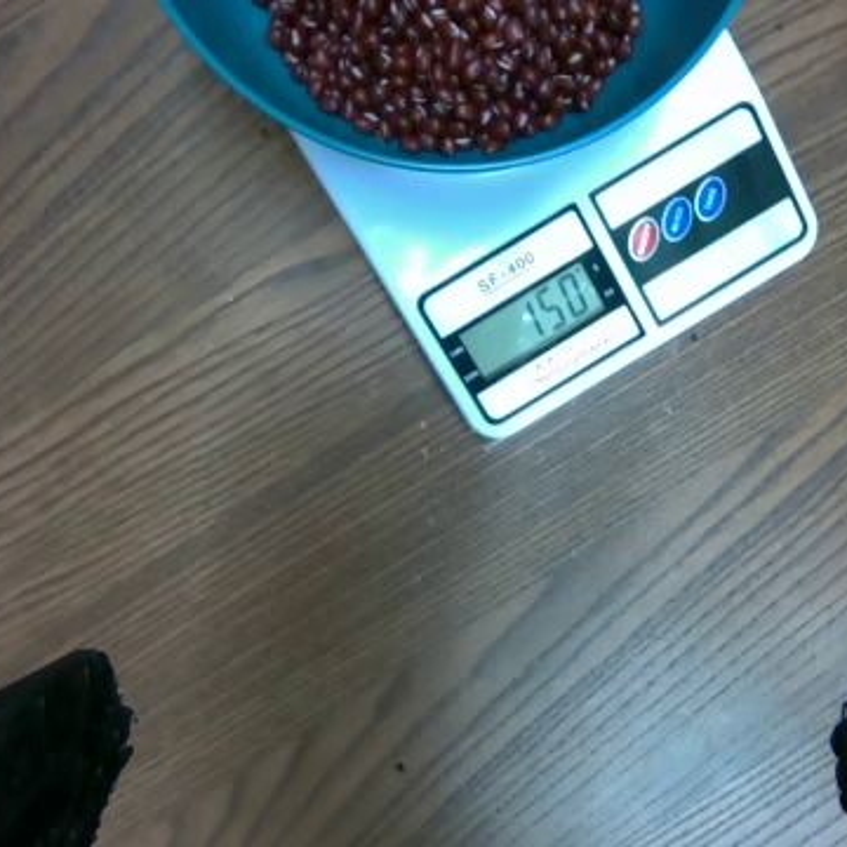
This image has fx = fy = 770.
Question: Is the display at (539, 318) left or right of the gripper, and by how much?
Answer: right 0.015 m

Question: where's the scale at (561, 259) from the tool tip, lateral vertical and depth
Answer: right 0.023 m / up 0.003 m / forward 0.207 m

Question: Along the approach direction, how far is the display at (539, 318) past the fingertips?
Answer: 0.204 m

